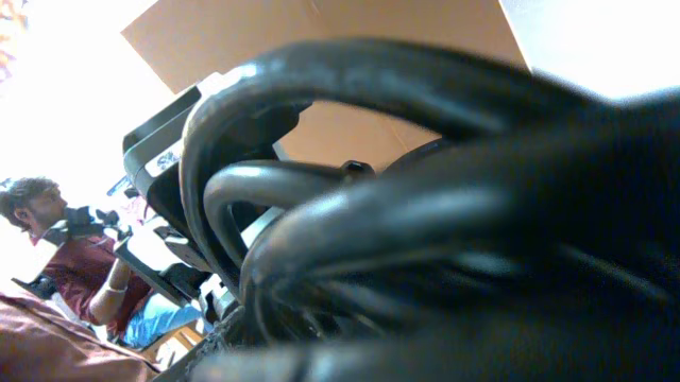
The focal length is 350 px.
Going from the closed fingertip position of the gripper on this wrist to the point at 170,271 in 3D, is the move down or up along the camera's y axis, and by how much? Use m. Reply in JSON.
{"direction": "down", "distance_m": 0.072}

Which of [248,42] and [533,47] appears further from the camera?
[533,47]

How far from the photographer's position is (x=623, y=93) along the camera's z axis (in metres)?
0.730

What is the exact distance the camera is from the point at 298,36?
83.8 cm

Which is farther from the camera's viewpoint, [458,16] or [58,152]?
[58,152]

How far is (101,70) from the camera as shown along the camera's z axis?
2.189 m

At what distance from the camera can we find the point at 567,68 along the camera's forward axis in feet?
2.730

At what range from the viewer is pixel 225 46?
0.825 meters

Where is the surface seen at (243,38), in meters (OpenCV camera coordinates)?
(-0.223, -0.364, 0.824)

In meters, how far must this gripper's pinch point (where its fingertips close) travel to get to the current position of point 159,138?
0.081

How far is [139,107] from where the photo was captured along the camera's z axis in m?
2.303

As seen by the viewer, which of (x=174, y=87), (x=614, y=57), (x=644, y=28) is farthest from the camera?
(x=174, y=87)

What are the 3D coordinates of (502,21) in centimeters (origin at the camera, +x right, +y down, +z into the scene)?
(43.0, -44.0, 89.1)

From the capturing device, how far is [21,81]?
214.8 cm

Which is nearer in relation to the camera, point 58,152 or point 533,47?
point 533,47

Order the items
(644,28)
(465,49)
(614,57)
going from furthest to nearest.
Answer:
1. (465,49)
2. (614,57)
3. (644,28)

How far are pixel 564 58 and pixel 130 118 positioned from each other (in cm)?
246.3

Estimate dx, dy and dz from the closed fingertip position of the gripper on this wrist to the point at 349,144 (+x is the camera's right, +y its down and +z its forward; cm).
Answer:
(3.4, -16.3, 87.5)

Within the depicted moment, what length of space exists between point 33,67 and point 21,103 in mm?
253

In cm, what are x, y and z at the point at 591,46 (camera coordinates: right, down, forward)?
(54.2, -30.8, 72.8)

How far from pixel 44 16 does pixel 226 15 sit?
6.695 feet

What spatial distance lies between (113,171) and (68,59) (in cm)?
74.7

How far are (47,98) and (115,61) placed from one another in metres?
0.510

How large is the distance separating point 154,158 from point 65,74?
2.747m

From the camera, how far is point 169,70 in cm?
83.0

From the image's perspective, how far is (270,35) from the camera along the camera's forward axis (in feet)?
2.718

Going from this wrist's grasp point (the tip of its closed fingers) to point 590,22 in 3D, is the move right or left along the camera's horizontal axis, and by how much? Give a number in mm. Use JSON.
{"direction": "right", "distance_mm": 517}
